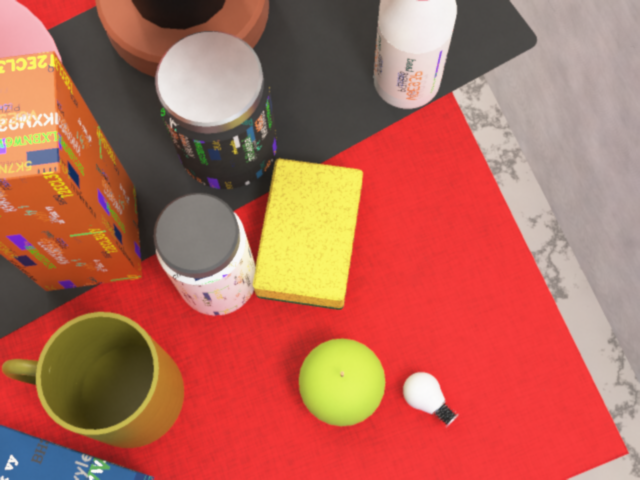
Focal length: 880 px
| which nearer pixel x=11, y=163 vs the mug located at x=105, y=380 | Pixel x=11, y=163 |
| camera depth of the jar located at x=205, y=253 | 56.3 cm |
| line length the mug located at x=105, y=380 to the bulb located at x=427, y=396 | 23.6 cm |
| depth at the sponge located at x=308, y=234 | 65.0 cm |
| Distance (the sponge located at x=308, y=234, the jar located at x=205, y=253) | 10.9 cm |
| distance from camera to the bulb located at x=427, y=396 | 62.0 cm |
